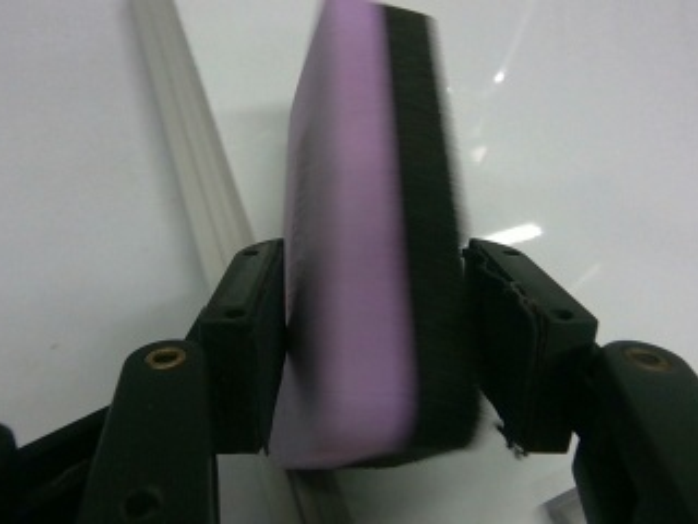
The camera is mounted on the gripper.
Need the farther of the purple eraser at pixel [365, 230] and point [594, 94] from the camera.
point [594, 94]
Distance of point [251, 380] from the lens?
~74 mm
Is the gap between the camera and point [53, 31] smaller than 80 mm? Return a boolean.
false
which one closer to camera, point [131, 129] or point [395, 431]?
point [395, 431]
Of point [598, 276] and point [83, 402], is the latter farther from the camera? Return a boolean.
false
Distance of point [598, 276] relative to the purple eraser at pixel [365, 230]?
~100 mm
